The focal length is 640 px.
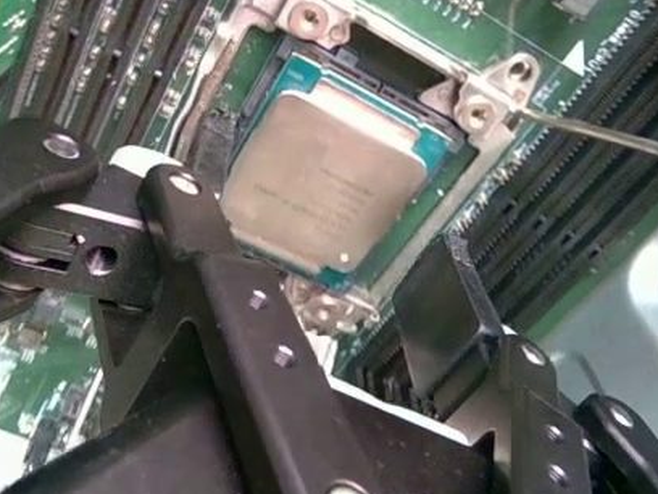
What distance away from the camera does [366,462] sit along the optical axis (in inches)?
2.69

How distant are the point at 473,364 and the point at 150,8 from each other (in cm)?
10.0

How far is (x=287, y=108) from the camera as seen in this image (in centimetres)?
14.8

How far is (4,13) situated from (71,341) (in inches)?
4.40

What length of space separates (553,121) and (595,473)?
0.073 metres

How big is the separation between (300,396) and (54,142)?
0.057m

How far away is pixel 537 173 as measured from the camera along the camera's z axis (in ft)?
0.555

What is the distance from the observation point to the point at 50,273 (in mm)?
96

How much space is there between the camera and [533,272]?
0.615 feet

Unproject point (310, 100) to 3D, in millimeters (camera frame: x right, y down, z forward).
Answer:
(-4, -34, 147)

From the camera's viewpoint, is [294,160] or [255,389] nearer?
[255,389]

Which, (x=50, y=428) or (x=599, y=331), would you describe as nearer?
(x=599, y=331)

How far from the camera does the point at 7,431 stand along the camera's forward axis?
0.217 meters

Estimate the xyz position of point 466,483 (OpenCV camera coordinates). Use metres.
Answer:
(0.018, 0.031, 0.085)

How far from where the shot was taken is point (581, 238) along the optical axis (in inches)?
7.12

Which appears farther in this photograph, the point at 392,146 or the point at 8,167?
the point at 392,146

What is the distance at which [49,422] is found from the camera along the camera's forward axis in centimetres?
21.6
